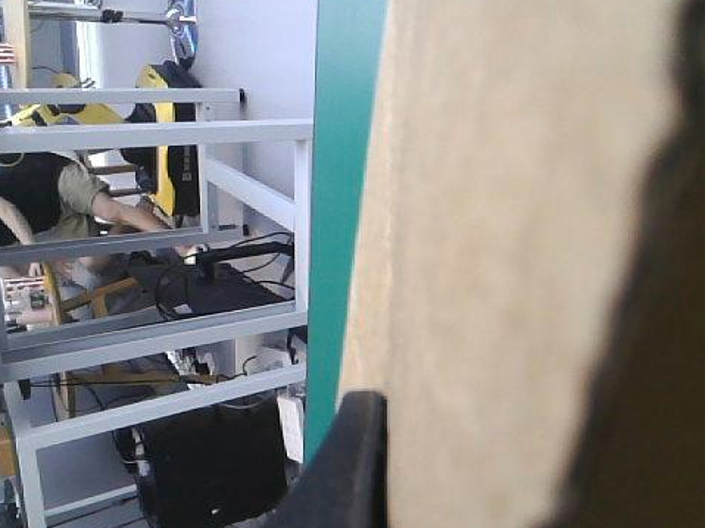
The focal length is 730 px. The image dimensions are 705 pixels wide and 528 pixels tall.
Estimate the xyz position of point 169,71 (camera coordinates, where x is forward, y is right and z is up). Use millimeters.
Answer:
(2723, -672, 715)

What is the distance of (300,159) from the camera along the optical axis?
176.2 centimetres

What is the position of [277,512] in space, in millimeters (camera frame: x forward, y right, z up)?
(82, -8, -27)

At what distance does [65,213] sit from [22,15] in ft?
2.26

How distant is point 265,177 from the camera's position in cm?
213.7

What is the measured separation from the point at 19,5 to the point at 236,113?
0.82 metres

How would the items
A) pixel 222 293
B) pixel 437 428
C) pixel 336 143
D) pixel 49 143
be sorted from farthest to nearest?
pixel 222 293, pixel 49 143, pixel 336 143, pixel 437 428

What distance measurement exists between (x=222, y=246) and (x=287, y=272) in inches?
11.70

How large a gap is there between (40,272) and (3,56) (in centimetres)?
79.7

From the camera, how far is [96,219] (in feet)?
8.92

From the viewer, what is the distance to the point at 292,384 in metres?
1.94

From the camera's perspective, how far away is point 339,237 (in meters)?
0.49

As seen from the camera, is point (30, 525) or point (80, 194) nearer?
point (30, 525)

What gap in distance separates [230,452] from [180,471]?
134 millimetres

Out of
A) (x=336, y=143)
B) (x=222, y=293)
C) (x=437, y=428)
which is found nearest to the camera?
(x=437, y=428)

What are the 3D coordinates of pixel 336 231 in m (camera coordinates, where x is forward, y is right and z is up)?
(0.494, -0.011, 0.022)

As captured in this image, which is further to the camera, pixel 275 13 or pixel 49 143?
pixel 275 13

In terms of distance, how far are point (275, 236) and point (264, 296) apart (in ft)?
0.73

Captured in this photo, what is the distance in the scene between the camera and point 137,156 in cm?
273.8

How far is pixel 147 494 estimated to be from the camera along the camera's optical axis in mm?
1931

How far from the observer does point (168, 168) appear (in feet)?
8.50

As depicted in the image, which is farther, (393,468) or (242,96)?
(242,96)

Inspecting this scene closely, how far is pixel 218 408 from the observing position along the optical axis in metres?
1.92
